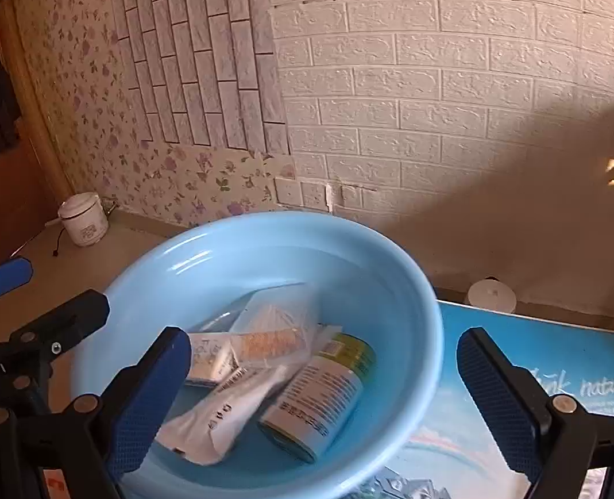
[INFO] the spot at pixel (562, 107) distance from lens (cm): 53
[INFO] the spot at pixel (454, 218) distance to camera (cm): 82
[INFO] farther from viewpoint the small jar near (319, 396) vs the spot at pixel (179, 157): spot at pixel (179, 157)
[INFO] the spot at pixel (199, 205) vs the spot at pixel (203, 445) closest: spot at pixel (203, 445)
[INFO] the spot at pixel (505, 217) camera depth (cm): 75
